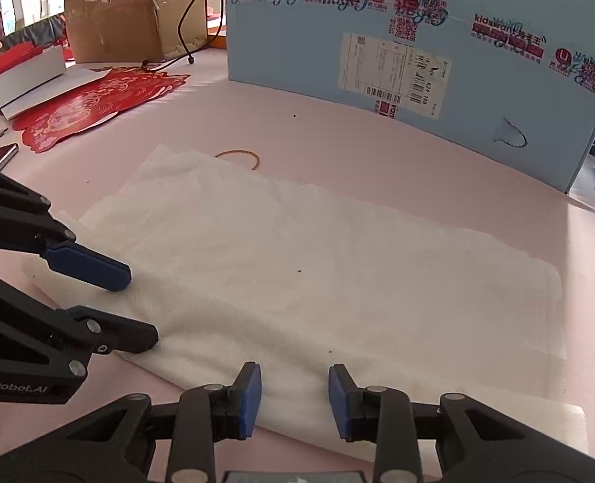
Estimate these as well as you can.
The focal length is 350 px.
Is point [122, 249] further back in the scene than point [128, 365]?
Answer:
yep
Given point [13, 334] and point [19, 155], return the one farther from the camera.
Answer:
point [19, 155]
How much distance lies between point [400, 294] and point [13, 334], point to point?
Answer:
0.195 metres
